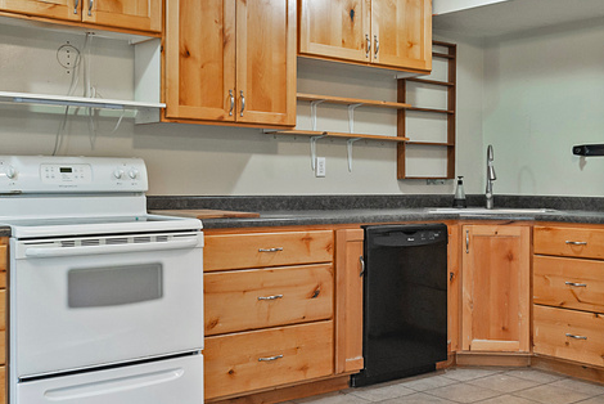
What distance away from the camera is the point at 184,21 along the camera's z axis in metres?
3.75

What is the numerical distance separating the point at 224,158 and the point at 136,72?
0.64m

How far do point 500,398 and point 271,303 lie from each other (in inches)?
47.5

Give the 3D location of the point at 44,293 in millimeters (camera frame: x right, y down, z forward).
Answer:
(-922, 334, 3025)

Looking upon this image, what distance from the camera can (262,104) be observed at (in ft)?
13.2

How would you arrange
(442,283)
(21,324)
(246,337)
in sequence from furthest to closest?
(442,283) > (246,337) > (21,324)

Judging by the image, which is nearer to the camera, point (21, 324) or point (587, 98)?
point (21, 324)

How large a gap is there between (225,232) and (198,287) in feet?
1.00

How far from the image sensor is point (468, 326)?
4.41 m

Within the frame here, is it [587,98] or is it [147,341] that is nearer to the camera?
[147,341]

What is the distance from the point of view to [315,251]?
384 centimetres

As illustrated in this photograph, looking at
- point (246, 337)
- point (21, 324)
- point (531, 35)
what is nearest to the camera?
point (21, 324)

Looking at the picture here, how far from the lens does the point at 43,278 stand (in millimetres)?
3024

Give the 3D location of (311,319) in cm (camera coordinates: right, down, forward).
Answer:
(5, 56, 383)

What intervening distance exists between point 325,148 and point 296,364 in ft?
4.65

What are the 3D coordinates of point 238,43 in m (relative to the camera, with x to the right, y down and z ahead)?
(-0.30, -0.77, 3.92)

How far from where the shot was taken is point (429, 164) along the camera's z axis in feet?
17.0

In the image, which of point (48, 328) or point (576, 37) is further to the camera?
point (576, 37)

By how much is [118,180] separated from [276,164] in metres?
1.08

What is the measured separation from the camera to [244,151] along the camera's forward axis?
434 cm

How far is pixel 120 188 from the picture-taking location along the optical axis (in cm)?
364

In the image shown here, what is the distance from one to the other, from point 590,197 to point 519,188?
57cm

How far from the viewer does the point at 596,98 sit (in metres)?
4.71
